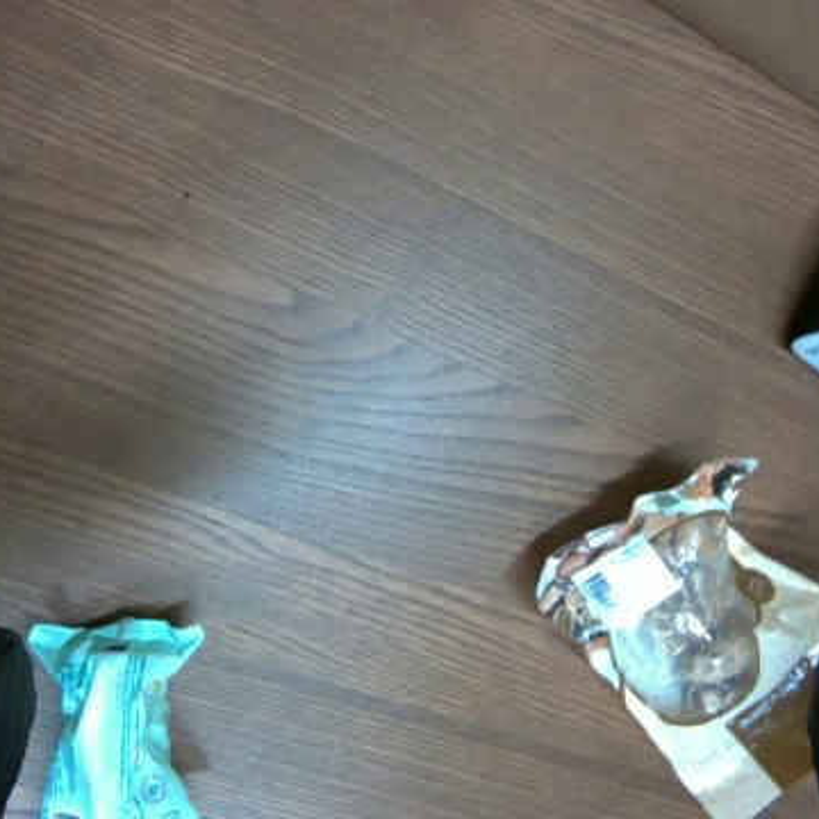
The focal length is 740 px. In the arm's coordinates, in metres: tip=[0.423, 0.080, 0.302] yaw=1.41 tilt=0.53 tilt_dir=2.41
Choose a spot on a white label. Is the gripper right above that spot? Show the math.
White label: pixel (601, 590)
Going straight down, the gripper lands at: (232, 464)
Gap right in the picture ≈ 0.207 m
Gap up in the picture ≈ -0.074 m
Picture right, in the arm's axes = (cos(yaw), sin(yaw)) = (cos(1.41), sin(1.41)) = (0.160, 0.987)
Picture up, in the arm's axes = (-sin(yaw), cos(yaw)) = (-0.987, 0.160)
Move = gap right * picture right + gap up * picture up = 0.207 * (0.160, 0.987) + (-0.074) * (-0.987, 0.160) = (0.106, 0.192) m
Target = tip + move = (0.423, 0.080) + (0.106, 0.192) = (0.529, 0.272) m
Length of the move = sqrt(0.106^2 + 0.192^2) = 0.219 m
Lined up (within 0.02 m)? 0.219 >= 0.02, so no
